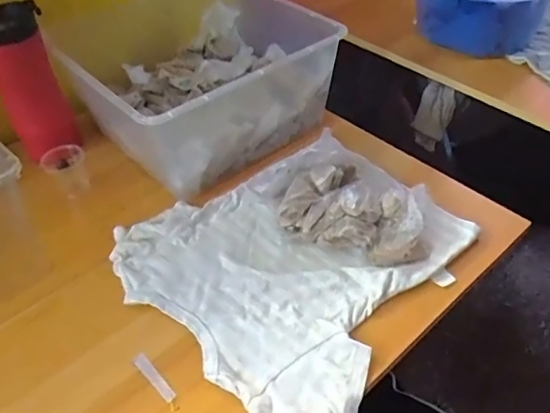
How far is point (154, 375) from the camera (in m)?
0.470
